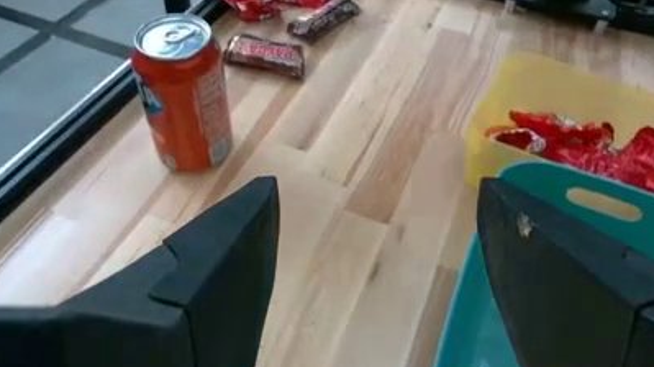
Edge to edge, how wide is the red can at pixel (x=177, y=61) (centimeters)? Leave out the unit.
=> 6.3
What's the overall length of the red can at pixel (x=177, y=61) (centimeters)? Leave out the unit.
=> 12.7
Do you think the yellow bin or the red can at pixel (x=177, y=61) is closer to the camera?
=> red can
